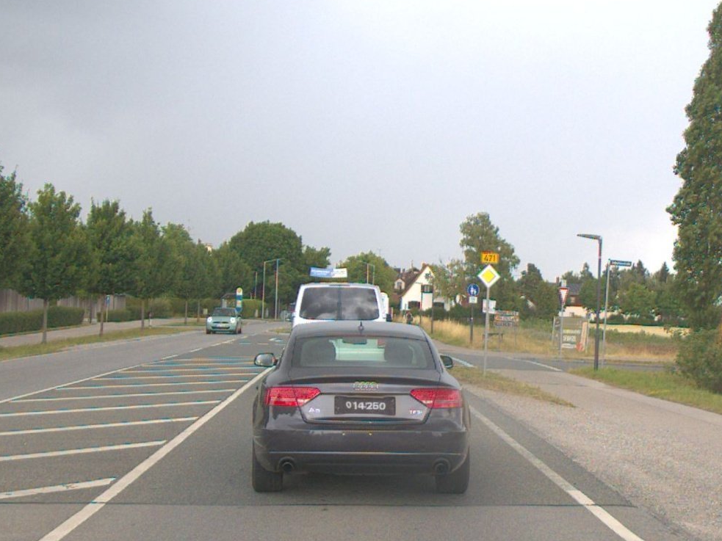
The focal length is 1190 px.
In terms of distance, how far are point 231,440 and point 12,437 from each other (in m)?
2.52

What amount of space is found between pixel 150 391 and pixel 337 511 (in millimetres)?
13033

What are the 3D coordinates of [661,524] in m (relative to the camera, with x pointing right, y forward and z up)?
(2.17, 8.49, -1.75)

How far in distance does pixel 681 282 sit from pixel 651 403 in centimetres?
2626

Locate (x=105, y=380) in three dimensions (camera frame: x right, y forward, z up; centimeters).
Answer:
(-530, 2461, -218)

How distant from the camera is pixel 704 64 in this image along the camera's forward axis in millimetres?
50371

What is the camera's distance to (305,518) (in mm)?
8517

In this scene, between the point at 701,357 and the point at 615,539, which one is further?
the point at 701,357

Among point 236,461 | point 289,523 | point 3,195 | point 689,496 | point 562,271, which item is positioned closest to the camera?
point 289,523

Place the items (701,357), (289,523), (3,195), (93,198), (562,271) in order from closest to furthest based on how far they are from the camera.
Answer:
(289,523)
(701,357)
(3,195)
(562,271)
(93,198)

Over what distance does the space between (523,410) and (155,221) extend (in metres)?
60.2

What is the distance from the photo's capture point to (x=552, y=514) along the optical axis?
8.88m

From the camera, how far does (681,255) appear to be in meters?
49.2

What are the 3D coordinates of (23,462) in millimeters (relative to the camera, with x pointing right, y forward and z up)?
(-3277, 11513, -1782)

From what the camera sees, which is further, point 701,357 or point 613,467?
point 701,357

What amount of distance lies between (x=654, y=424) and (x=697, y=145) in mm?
31832

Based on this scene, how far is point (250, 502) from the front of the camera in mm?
9216

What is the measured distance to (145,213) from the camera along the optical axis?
77.1m

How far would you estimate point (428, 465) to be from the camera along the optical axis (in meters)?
8.89

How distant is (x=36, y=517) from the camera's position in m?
8.49

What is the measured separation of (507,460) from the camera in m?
12.0

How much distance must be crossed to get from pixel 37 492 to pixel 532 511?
13.2 ft

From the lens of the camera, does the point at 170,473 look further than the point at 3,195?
No
